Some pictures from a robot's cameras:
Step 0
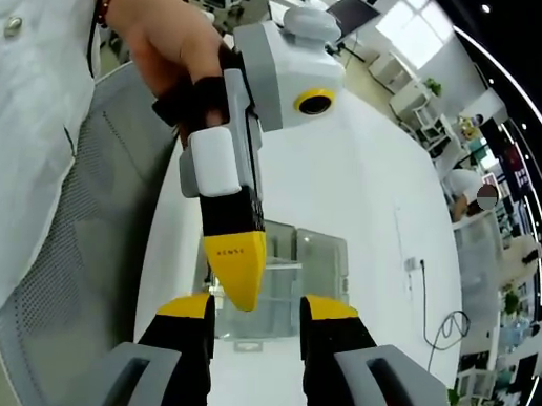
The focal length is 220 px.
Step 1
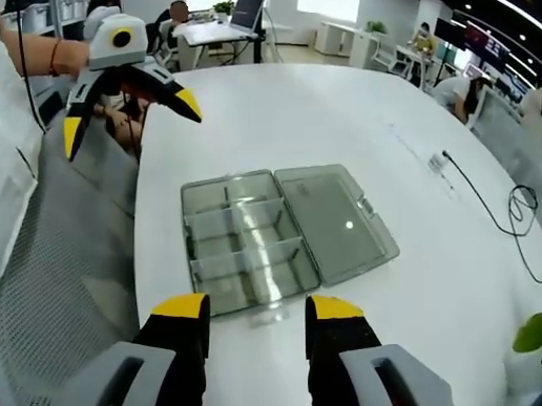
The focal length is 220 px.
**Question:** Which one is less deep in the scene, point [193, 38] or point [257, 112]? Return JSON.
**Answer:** {"estimate": "point [257, 112]"}

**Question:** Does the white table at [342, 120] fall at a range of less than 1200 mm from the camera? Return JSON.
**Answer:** {"estimate": true}

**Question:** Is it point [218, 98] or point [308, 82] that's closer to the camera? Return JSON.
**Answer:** {"estimate": "point [218, 98]"}

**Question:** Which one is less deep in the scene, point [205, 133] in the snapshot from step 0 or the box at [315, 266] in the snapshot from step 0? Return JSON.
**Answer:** {"estimate": "point [205, 133] in the snapshot from step 0"}

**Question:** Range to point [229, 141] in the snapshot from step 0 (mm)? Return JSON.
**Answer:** {"estimate_mm": 96}

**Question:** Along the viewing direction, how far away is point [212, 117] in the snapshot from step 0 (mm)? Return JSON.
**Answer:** {"estimate_mm": 100}

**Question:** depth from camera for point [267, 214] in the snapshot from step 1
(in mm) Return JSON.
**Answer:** {"estimate_mm": 271}

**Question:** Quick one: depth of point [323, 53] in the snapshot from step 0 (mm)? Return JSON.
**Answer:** {"estimate_mm": 110}

